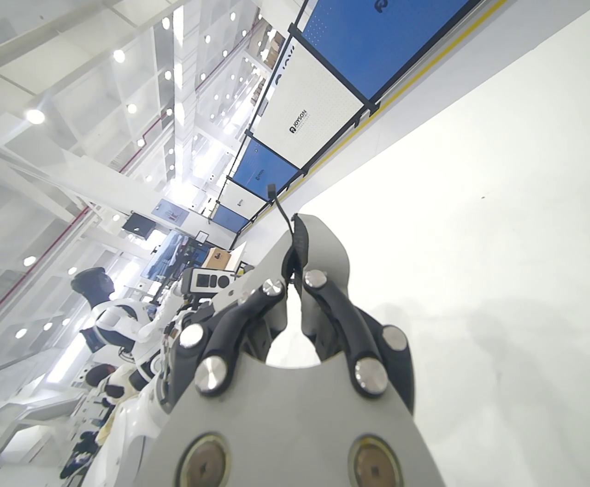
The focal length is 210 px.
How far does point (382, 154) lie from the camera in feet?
1.549

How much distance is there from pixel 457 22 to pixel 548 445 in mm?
2383

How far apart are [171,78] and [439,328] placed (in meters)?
6.004

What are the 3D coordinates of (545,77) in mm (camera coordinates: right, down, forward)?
(277, -177, 240)

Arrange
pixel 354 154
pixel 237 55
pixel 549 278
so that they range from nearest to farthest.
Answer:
pixel 549 278 < pixel 354 154 < pixel 237 55

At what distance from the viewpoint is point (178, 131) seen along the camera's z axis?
16.426 feet

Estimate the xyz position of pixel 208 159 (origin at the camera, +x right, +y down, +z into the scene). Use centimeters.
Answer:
(-274.1, -183.9, 549.7)

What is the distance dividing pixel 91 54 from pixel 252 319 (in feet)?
15.089

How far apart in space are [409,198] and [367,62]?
193.6 cm

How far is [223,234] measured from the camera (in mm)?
4664

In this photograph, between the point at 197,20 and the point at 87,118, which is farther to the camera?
the point at 197,20

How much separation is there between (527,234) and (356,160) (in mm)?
1816

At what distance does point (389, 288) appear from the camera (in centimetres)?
28.8

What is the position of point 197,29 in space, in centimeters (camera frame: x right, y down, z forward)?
(-215.5, -379.8, 391.7)

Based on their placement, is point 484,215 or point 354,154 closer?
point 484,215

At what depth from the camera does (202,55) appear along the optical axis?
4560 mm

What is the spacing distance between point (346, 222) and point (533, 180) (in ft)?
0.964

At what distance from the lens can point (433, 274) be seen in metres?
0.245

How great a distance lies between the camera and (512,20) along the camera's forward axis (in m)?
1.178

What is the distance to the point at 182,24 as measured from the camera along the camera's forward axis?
3630 millimetres

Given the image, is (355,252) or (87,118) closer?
(355,252)

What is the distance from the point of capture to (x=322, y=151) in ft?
8.360

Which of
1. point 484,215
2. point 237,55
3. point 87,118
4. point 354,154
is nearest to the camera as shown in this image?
point 484,215
